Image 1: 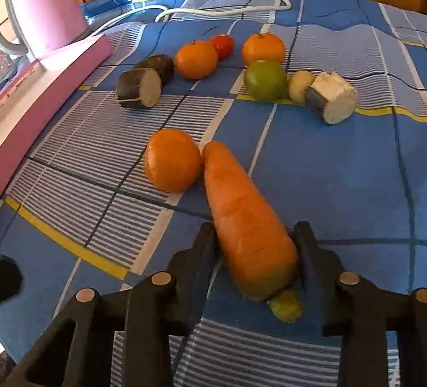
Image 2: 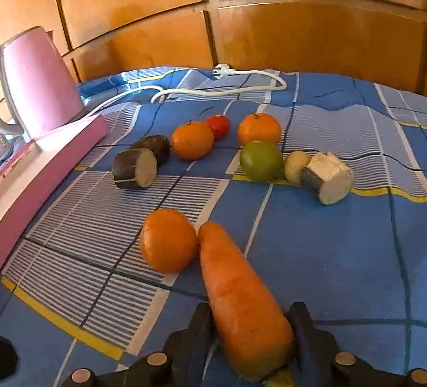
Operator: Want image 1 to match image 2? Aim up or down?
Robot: up
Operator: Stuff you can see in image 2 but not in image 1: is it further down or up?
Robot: up
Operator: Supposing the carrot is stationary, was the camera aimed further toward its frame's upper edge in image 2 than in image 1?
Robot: yes
